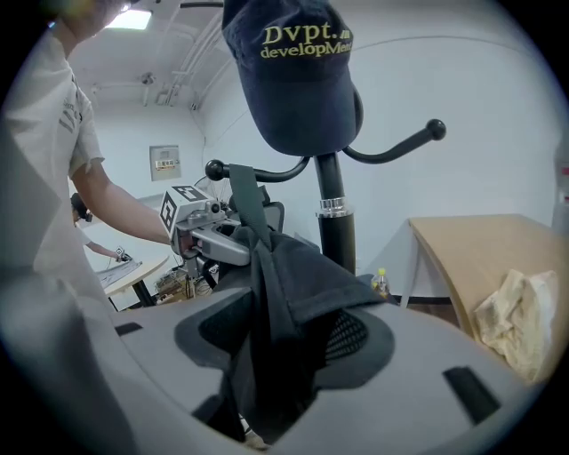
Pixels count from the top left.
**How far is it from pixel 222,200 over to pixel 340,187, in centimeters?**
151 centimetres.

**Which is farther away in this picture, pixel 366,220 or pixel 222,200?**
Pixel 222,200.

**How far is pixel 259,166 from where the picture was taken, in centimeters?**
142 centimetres.

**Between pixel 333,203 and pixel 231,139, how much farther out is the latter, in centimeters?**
140 centimetres.

